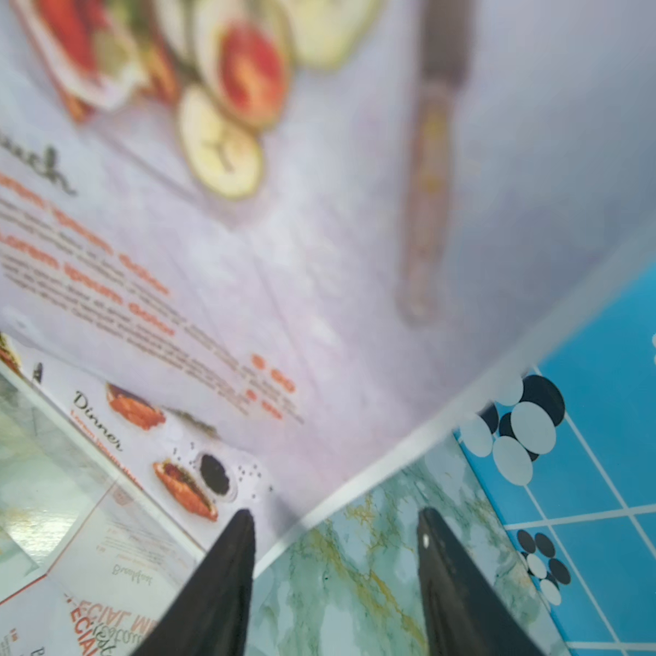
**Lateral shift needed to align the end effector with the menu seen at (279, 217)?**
Left 0.008 metres.

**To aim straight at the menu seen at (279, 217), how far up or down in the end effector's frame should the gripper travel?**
Up 0.076 metres.

